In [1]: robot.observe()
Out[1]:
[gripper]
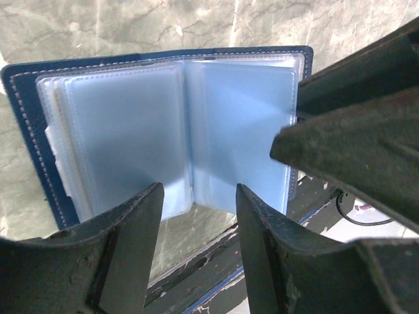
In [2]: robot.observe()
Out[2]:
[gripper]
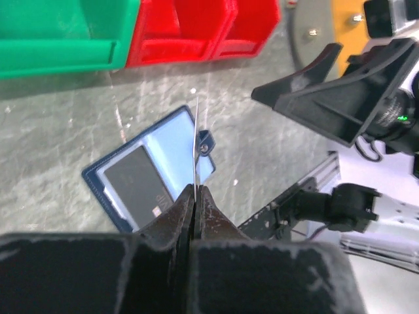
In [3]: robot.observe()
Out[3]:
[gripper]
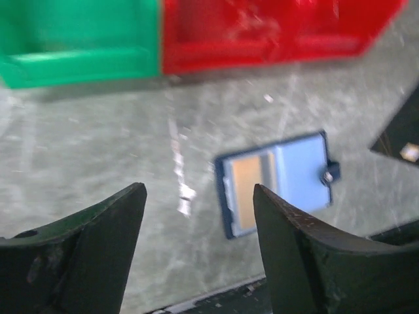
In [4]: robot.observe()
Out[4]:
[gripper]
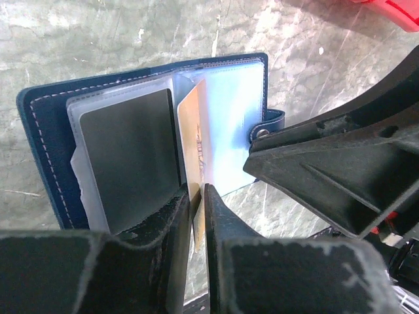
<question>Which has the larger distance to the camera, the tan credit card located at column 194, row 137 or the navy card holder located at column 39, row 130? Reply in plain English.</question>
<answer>The tan credit card sits farther back.</answer>
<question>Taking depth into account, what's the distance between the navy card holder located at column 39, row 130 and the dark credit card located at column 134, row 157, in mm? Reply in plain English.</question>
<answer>approx 44 mm</answer>
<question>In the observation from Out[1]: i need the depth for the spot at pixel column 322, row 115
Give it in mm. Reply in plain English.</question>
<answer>About 85 mm.</answer>
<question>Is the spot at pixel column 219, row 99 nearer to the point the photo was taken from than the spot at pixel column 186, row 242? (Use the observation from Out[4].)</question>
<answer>No</answer>
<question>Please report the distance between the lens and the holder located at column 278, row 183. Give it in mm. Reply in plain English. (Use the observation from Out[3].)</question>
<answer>It's about 318 mm away.</answer>
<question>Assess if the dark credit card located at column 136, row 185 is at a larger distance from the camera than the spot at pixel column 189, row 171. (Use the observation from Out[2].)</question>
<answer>No</answer>
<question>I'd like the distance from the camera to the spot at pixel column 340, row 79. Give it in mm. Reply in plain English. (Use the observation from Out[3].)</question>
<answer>Close to 331 mm.</answer>
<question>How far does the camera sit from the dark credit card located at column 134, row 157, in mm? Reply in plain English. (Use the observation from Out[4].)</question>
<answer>It's roughly 137 mm from the lens.</answer>
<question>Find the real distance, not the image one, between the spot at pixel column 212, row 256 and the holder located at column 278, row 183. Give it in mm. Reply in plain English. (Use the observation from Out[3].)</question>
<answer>120 mm or so.</answer>
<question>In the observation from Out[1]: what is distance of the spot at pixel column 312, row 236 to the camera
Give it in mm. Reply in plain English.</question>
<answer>Around 75 mm.</answer>
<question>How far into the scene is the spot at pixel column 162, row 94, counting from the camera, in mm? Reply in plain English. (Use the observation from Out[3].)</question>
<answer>Looks like 263 mm.</answer>
